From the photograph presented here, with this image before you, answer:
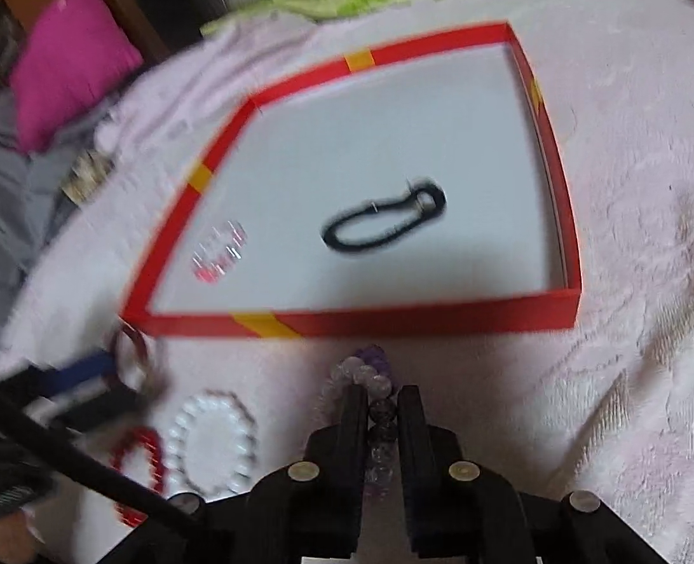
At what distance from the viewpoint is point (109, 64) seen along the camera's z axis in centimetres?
64.0

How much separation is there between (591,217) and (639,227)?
26 mm

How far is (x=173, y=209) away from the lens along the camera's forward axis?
11.27 inches

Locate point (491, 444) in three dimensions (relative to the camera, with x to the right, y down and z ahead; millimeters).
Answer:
(53, 61, 129)

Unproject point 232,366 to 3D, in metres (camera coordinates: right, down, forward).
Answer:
(-0.063, 0.046, 0.205)

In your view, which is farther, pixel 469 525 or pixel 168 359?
pixel 168 359

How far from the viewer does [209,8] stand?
85.6cm

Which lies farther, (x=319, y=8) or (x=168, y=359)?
(x=319, y=8)

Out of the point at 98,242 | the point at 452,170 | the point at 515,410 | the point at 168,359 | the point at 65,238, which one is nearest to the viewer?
the point at 515,410

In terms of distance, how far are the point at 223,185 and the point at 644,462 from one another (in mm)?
340

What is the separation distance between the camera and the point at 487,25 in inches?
10.19

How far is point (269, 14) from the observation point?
54.4cm

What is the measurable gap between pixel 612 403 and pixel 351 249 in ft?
0.476

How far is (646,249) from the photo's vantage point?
14.4 centimetres

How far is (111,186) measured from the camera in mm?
549

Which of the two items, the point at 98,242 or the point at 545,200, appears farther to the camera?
the point at 98,242

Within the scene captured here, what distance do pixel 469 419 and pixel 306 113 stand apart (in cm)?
29.2

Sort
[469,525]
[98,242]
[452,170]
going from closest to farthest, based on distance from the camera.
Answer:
[469,525], [452,170], [98,242]

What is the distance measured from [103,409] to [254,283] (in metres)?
0.114

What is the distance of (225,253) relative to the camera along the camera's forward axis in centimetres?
25.6

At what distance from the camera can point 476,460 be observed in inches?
5.06

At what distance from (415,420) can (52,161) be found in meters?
0.872

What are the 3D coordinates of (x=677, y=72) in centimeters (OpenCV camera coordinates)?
(26.0, -17.4, 19.5)
